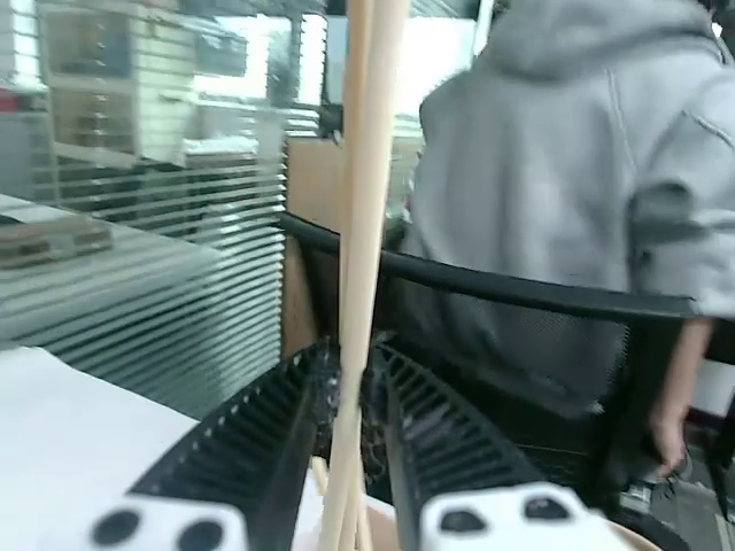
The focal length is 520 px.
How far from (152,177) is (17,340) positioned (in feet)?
1.078

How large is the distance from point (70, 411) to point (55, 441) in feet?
0.162

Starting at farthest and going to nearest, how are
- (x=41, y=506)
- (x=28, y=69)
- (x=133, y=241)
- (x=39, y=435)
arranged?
(x=133, y=241), (x=28, y=69), (x=39, y=435), (x=41, y=506)

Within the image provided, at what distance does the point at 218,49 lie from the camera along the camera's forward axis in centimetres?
96.3

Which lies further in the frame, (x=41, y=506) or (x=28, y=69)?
(x=28, y=69)

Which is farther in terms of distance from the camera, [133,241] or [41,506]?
[133,241]

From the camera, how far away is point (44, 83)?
74.7 centimetres

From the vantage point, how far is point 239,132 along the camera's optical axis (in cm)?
103.2

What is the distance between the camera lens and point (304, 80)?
1.151m

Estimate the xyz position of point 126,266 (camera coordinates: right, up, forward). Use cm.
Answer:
(-39.8, 0.2, 89.1)

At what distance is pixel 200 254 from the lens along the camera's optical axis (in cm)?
101.0

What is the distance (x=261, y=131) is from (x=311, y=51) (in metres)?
0.231

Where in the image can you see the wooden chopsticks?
[371, 172]

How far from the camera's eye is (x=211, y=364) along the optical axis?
1.071 meters

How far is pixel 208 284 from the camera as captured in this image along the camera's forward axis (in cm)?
103.6

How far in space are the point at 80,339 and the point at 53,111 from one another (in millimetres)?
352

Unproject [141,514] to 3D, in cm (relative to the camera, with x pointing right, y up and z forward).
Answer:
(-3.0, -3.4, 7.3)

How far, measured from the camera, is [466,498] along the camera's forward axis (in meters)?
0.077
